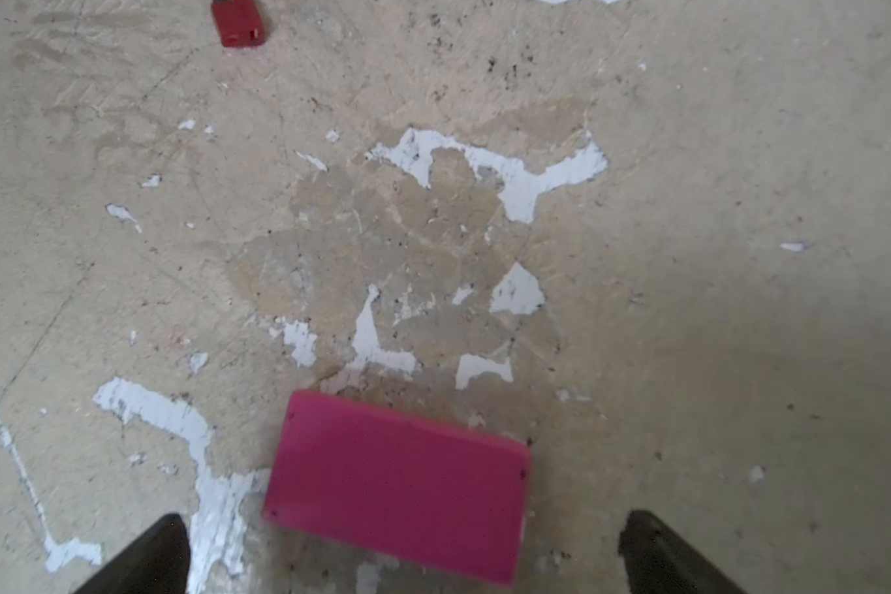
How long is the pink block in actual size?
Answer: about 2.4 inches
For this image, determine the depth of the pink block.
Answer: about 4.1 inches
